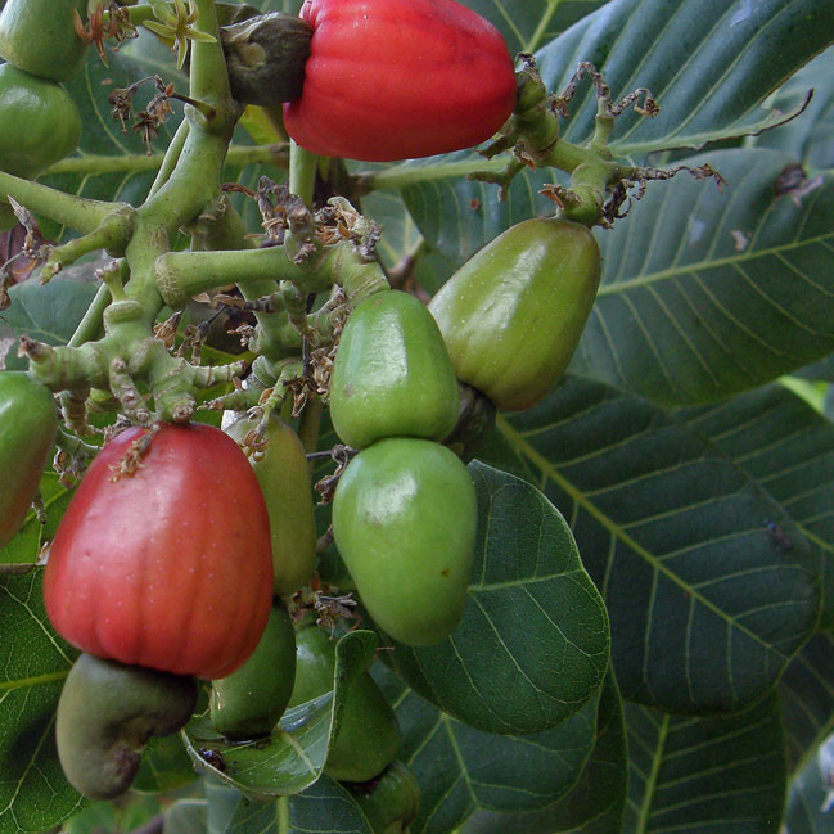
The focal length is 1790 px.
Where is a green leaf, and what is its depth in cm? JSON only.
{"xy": [721, 40], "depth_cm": 43.3}
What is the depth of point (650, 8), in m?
0.453
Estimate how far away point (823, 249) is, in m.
0.514
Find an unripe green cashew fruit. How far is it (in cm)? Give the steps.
Pixel: (408, 536)
Endpoints: (395, 438), (420, 643)
Span in pixels = sqrt((420 - 395)^2 + (643 - 438)^2) = 207 px
Actual span ≈ 3.5 cm
Distance = focal length * actual span / span in pixels = 1790 * 3.5 / 207 = 30.3 cm
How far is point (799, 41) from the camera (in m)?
0.419
